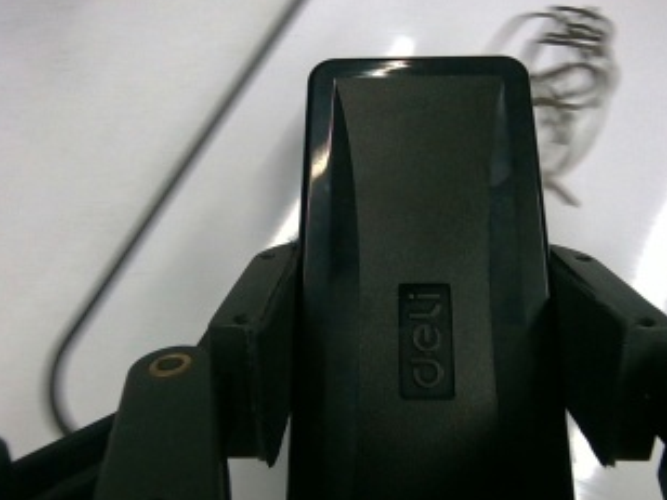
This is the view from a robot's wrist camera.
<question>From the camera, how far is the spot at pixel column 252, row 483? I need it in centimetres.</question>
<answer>10.0 cm</answer>
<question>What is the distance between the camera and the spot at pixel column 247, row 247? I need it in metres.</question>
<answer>0.129 m</answer>
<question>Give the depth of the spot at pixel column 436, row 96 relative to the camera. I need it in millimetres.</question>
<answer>89 mm</answer>
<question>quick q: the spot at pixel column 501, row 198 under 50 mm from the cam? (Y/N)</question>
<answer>N</answer>
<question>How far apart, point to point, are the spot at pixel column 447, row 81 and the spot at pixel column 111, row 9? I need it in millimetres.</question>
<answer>130 mm</answer>
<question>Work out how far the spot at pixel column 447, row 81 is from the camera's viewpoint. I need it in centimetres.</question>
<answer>8.9 cm</answer>
